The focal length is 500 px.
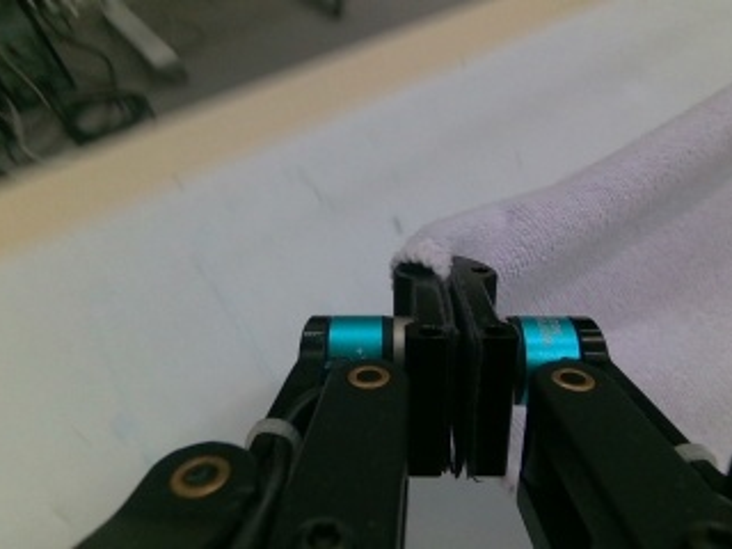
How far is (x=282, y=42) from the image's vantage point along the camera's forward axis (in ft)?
4.736

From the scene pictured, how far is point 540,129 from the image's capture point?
0.939ft

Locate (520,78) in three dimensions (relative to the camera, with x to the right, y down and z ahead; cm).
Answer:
(10.0, -12.6, 31.4)

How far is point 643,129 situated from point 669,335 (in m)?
0.142

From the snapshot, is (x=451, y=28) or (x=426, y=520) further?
(x=451, y=28)

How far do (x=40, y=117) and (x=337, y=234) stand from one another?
135.8cm

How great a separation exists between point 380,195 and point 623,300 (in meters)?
0.127

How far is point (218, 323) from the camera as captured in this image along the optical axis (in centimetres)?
22.2

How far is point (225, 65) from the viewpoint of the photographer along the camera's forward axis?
1.389 metres

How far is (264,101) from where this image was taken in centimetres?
31.0

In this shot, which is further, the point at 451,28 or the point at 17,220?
the point at 451,28

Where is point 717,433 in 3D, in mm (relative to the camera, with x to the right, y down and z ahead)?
(136, 62, 184)

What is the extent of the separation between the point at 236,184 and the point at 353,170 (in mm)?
63

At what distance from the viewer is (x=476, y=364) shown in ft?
0.268

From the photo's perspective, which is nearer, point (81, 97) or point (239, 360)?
point (239, 360)

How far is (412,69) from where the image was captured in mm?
323

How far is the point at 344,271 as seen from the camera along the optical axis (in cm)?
23.6

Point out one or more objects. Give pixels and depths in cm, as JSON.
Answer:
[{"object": "towel", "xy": [705, 264], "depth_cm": 22.0}]
